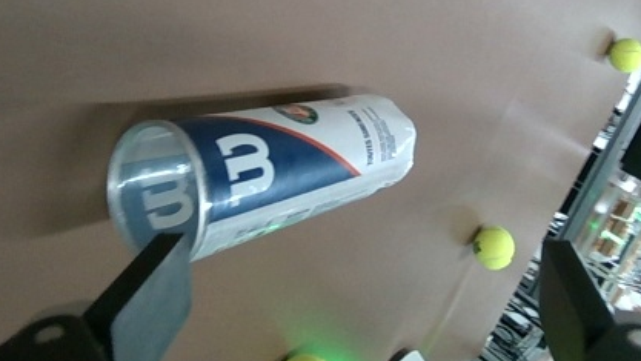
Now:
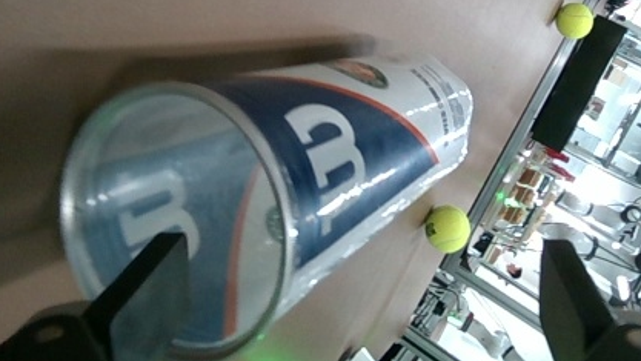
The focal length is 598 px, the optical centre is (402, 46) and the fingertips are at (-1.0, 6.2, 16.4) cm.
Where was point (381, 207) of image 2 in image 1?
[291, 198]
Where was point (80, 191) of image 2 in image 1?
[117, 179]
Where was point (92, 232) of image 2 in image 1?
[126, 202]
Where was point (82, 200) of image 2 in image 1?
[120, 183]
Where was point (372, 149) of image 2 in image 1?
[283, 162]
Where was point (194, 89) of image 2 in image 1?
[167, 124]
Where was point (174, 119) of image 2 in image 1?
[164, 139]
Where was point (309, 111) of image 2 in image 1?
[237, 137]
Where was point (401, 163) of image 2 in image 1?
[313, 172]
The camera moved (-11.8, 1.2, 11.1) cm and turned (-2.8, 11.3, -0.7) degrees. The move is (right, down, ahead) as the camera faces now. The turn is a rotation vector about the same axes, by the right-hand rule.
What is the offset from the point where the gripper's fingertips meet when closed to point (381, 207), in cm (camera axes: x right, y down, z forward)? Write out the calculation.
Same point in image 1: (291, 198)
Lens distortion: small
With the camera's turn undone = (291, 198) rotated by (2.8, -11.3, 0.7) degrees = (163, 173)
Disparity in x = 163 - 381 = -218 px
Pixels from centre = 163 - 402 = -239 px
Depth = (focal length * move right - pixels from centre * move ahead) / disparity = (598 * (-11.8) - (-239) * 11.1) / (-218) = (-7056.4 - (-2652.9)) / (-218) = -4403.5 / (-218) = 20.2 cm
Right of the camera = (x - centre x) * depth / focal length = (381 - 402) * 20.2 / 598 = -0.7 cm
Down from the camera = (y - centre y) * depth / focal length = (207 - 46) * 20.2 / 598 = 5.4 cm
From the fingertips = (right, down, depth) - fingertips = (-0.7, 5.4, 20.2) - (-1.0, 6.2, 16.4) = (0.3, -0.8, 3.8) cm
Between the fingers? no
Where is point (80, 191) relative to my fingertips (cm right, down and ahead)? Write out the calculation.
Same point in image 1: (117, 179)
Lens distortion: small
With the camera's turn undone = (117, 179) rotated by (2.8, -11.3, 0.7) degrees = (-43, 159)
Disparity in x = -43 - 80 = -123 px
Pixels from centre = -43 - 402 = -445 px
Depth = (focal length * move right - pixels from centre * move ahead) / disparity = (598 * (-11.8) - (-445) * 11.1) / (-123) = (-7056.4 - (-4939.5)) / (-123) = -2116.9 / (-123) = 17.2 cm
Right of the camera = (x - centre x) * depth / focal length = (80 - 402) * 17.2 / 598 = -9.3 cm
Down from the camera = (y - centre y) * depth / focal length = (191 - 46) * 17.2 / 598 = 4.2 cm
From the fingertips = (right, down, depth) - fingertips = (-9.3, 4.2, 17.2) - (-1.0, 6.2, 16.4) = (-8.3, -2.0, 0.8) cm
Between the fingers? no
